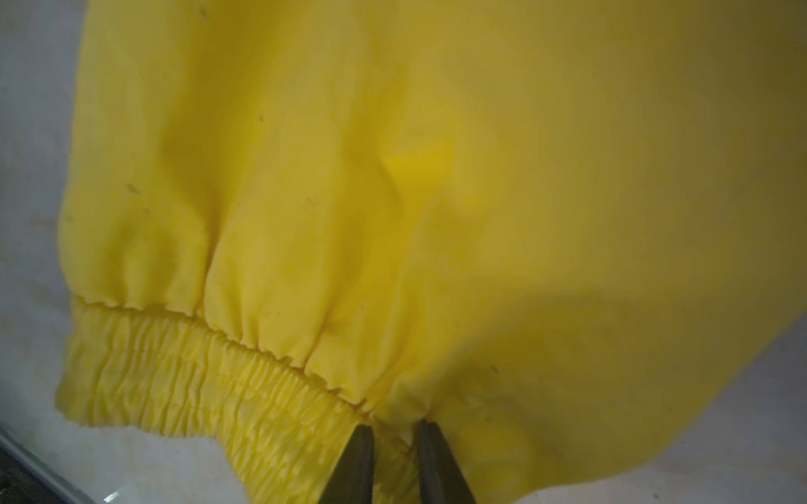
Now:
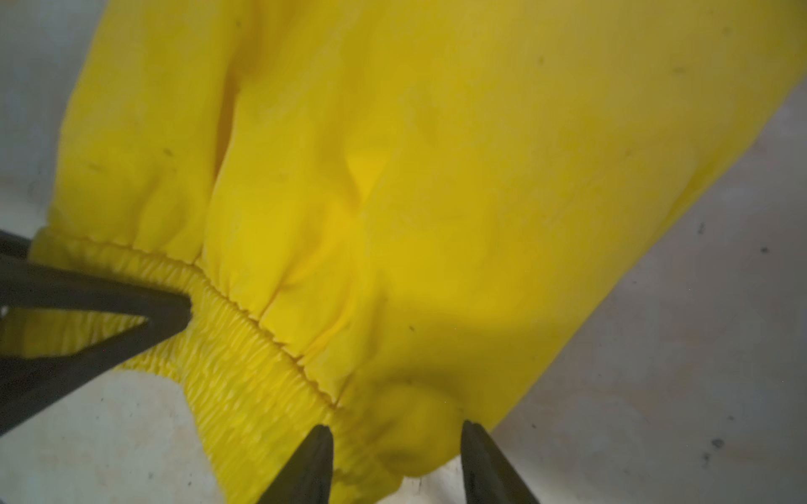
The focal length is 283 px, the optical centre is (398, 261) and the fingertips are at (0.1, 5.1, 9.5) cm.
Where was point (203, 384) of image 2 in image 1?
[249, 449]
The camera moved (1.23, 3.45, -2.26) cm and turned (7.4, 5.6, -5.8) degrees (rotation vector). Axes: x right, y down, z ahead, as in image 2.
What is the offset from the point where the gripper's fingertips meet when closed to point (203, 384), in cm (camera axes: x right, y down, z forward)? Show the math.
In image 1: (249, 449)
Lens distortion: small
Corrected for the turn = (249, 449) rotated by (-7.4, -5.6, 5.8) degrees = (169, 501)
Parallax in y = 501 - 384 = 117 px
Pixels from centre = 501 - 261 = 240 px
Depth = (focal length × move down - pixels from centre × move ahead) / parallax = (283 × 3.45 - 240 × (-2.26)) / 117 = (976.35 - (-542.4)) / 117 = 1518.75 / 117 = 13.0 cm
Right of the camera ≈ -9.0 cm
Down from the camera ≈ 5.3 cm
Offset = (right, down, depth) - fingertips = (-9.0, 5.3, 13.0) - (0.1, 5.1, 9.5) = (-9.1, 0.2, 3.5) cm
Between the fingers? no
